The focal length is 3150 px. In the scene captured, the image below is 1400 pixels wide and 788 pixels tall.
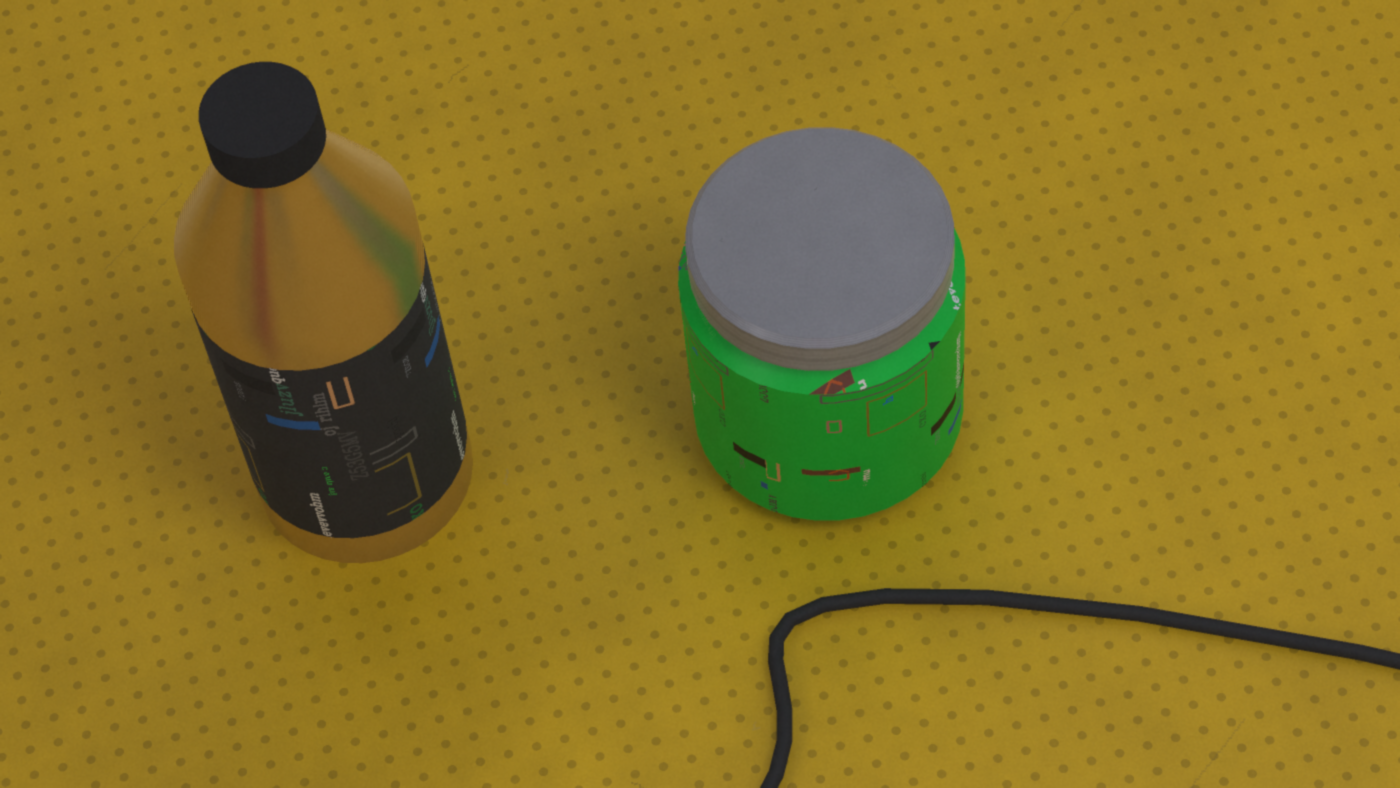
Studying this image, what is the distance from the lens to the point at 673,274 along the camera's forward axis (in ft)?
3.16

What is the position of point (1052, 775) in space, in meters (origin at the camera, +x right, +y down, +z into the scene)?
(0.097, 0.105, 0.867)

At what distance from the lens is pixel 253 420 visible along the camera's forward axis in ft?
2.82

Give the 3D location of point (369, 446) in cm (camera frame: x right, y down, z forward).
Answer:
(-9.1, 1.4, 86.4)

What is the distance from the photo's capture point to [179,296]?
970mm

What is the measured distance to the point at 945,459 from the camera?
0.91 meters

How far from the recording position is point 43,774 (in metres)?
0.89

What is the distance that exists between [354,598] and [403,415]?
2.88 inches

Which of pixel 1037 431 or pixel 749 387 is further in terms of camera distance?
pixel 1037 431

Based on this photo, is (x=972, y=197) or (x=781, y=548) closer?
(x=781, y=548)

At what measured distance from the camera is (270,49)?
101.9cm

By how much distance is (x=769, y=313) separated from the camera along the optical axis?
840 mm

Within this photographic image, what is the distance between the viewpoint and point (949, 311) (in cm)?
85.8

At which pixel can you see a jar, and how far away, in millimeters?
(824, 323), 837 millimeters

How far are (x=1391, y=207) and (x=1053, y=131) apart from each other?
10.6 centimetres

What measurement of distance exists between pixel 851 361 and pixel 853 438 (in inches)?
1.36

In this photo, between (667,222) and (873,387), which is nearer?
(873,387)

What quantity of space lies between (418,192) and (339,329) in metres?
0.18
